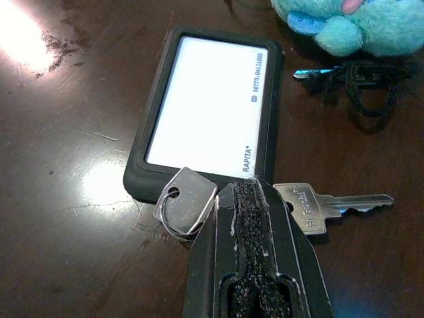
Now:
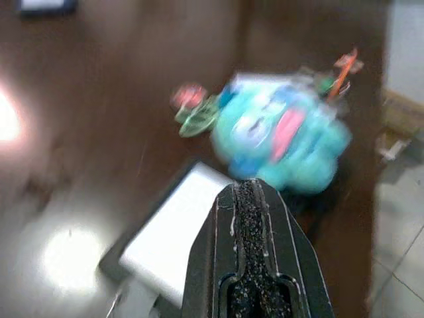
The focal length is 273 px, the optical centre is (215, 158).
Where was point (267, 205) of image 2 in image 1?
on the gripper
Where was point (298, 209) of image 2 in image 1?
[368, 83]
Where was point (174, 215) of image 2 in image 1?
[212, 81]
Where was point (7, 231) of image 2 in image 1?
[28, 93]
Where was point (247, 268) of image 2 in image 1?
on the gripper
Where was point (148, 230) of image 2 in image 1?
[180, 95]
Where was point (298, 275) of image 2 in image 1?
on the gripper
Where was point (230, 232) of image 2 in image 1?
on the gripper
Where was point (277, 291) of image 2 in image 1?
on the gripper
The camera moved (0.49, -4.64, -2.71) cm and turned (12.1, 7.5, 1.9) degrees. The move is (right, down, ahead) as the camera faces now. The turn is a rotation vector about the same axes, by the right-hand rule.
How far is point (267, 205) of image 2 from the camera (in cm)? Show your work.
Match in image 1: it moves with the camera, so can't triangulate
Depth by eye ≈ 8.2 cm
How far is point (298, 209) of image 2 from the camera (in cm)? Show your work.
Match in image 1: (368, 83)
Lens distortion: small
Without the rotation = (368, 83) rotated by (-12.1, -7.5, -1.9) degrees = (318, 141)
Disparity in y = 141 - 209 = -68 px
Pixels from centre = 141 - 158 = -17 px
Depth = (focal length * move down - pixels from centre * move ahead) / disparity = (273 * (-4.64) - (-17) * (-2.71)) / (-68) = (-1266.72 - 46.07) / (-68) = -1312.79 / (-68) = 19.3 cm
